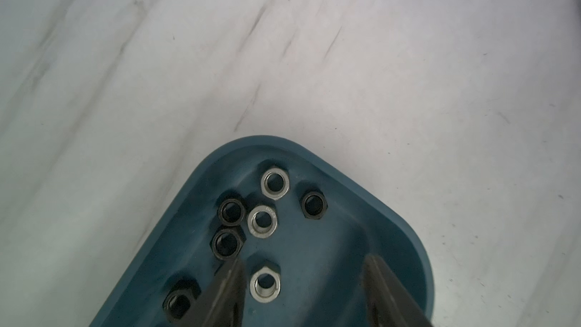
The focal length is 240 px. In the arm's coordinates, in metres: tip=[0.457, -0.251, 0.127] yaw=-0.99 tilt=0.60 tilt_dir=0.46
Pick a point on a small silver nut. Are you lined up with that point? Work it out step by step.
Small silver nut: pixel (265, 280)
Going straight down, the gripper lands at: (287, 212)
Error right in the image ≈ -0.018 m
Error up in the image ≈ -0.049 m
Image right, in the arm's axes = (cos(yaw), sin(yaw)) = (cos(-0.99), sin(-0.99)) = (0.549, -0.836)
Image up, in the arm's axes = (-sin(yaw), cos(yaw)) = (0.836, 0.549)
Move = error right × image right + error up × image up = -0.018 × (0.549, -0.836) + (-0.049) × (0.836, 0.549) = (-0.051, -0.012) m
New position = tip + move = (0.457, -0.251) + (-0.051, -0.012) = (0.406, -0.263) m
Distance to move = √((-0.051)² + (-0.012)²) = 0.052 m
Lined up (within 0.02 m)? 0.052 ≥ 0.02, so no
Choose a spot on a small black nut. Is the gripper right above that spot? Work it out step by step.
Small black nut: pixel (232, 208)
Going straight down, the gripper lands at: (287, 212)
Error right in the image ≈ -0.044 m
Error up in the image ≈ 0.005 m
Image right, in the arm's axes = (cos(yaw), sin(yaw)) = (cos(-0.99), sin(-0.99)) = (0.549, -0.836)
Image up, in the arm's axes = (-sin(yaw), cos(yaw)) = (0.836, 0.549)
Move = error right × image right + error up × image up = -0.044 × (0.549, -0.836) + 0.005 × (0.836, 0.549) = (-0.020, 0.040) m
New position = tip + move = (0.457, -0.251) + (-0.020, 0.040) = (0.437, -0.211) m
Distance to move = √((-0.020)² + 0.040²) = 0.045 m
Lined up (within 0.02 m)? 0.045 ≥ 0.02, so no
